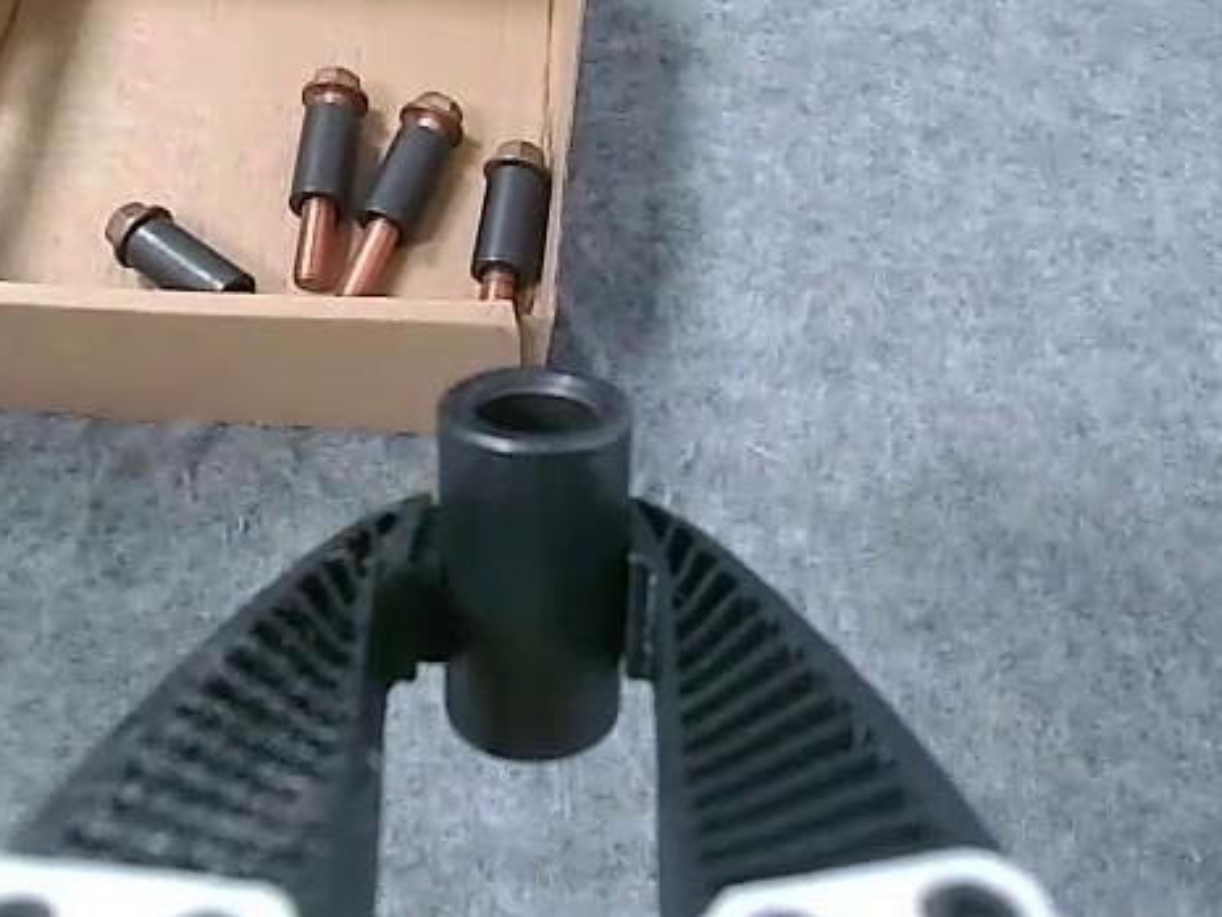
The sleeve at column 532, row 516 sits 0.12 metres from the camera.
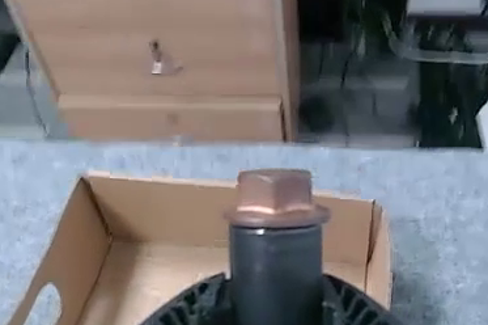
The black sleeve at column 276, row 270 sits 0.12 metres from the camera.
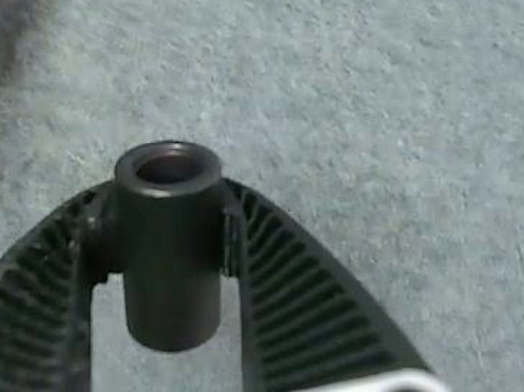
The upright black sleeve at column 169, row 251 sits 0.12 metres from the camera.
